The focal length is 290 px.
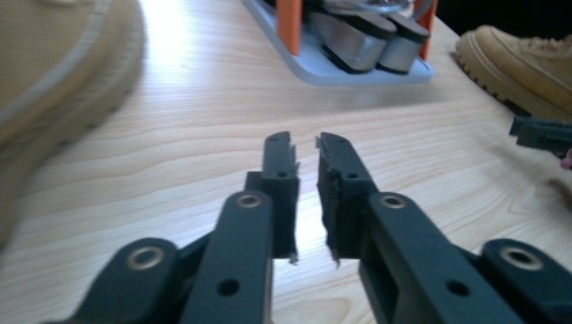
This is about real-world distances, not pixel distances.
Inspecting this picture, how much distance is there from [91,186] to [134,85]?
0.086 meters

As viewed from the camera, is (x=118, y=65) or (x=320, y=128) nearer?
(x=118, y=65)

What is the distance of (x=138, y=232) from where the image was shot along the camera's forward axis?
0.149 metres

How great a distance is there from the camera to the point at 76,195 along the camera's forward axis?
14.9cm

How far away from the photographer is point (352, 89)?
0.318 metres

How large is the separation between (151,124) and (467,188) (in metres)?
0.286

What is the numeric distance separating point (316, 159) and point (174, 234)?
0.118 m

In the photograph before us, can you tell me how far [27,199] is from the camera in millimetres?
140

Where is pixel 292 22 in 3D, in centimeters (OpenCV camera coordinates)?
(0.6, -13.5, 28.2)

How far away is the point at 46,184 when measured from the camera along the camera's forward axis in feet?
0.481

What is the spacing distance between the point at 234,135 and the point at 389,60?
0.224m

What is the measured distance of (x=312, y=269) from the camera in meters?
0.172

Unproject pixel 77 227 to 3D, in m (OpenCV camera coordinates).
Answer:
(-0.101, 0.032, 0.140)

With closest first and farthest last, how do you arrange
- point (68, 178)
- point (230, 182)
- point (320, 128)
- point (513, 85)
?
point (68, 178), point (230, 182), point (320, 128), point (513, 85)

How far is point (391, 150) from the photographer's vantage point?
276 mm

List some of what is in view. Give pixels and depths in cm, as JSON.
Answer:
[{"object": "grey two-tier shoe rack", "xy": [351, 78], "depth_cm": 31.6}]

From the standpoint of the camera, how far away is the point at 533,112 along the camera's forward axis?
43.3 centimetres

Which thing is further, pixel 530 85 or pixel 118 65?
pixel 530 85
